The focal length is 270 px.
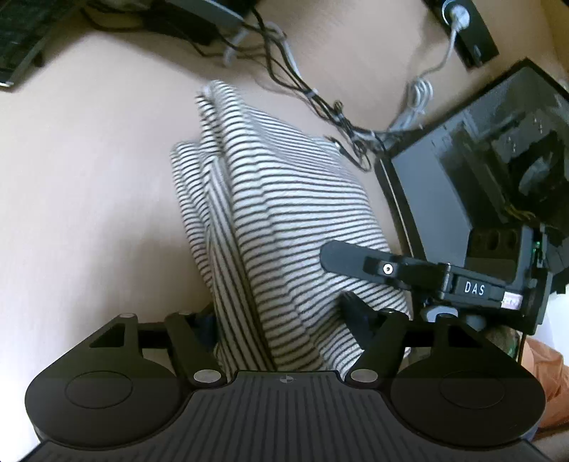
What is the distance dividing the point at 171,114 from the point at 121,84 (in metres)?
0.06

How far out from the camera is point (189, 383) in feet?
0.20

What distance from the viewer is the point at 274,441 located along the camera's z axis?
0.04 metres

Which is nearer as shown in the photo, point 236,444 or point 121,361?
point 236,444

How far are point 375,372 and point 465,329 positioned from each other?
0.04 metres

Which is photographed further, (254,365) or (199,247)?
(199,247)

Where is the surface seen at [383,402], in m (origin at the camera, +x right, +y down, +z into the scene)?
(0.023, 0.038, 0.051)

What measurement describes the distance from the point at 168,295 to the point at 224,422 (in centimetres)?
11.2

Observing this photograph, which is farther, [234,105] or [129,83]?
[129,83]

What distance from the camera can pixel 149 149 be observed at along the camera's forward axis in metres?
0.17

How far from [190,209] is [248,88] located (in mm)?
233

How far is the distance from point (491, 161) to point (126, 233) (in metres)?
0.47

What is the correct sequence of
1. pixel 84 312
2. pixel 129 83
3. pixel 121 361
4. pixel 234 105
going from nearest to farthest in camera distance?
pixel 121 361
pixel 84 312
pixel 234 105
pixel 129 83

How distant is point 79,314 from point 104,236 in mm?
47

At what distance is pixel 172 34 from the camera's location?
0.25 m

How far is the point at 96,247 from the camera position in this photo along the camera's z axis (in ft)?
0.40

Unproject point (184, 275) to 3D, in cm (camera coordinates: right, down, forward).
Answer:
(-6.2, 2.3, 15.5)

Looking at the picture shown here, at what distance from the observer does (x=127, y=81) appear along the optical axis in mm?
183

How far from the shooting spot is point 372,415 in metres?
0.05

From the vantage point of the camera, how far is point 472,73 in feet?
1.17

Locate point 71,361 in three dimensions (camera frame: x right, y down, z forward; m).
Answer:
(-0.063, 0.037, 0.054)

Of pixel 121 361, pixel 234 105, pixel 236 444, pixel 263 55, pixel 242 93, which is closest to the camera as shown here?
pixel 236 444

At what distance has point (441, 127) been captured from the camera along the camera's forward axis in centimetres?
39.3
